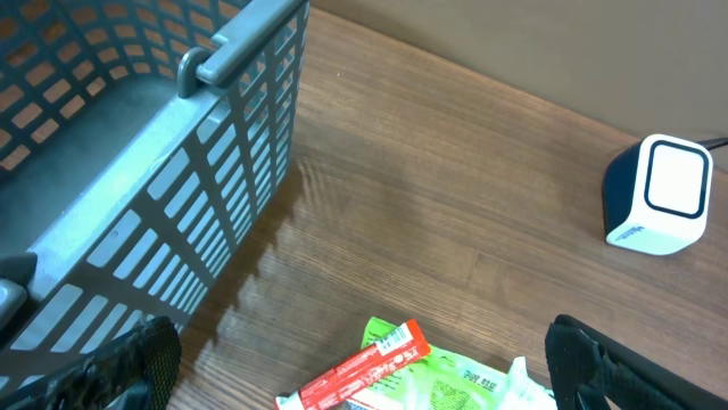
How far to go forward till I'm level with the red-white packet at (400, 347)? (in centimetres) around 17.5 centimetres
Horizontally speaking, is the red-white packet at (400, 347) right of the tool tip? yes
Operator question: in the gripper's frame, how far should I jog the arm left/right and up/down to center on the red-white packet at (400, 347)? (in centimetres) 3.3 centimetres to the right, 19.3 centimetres down
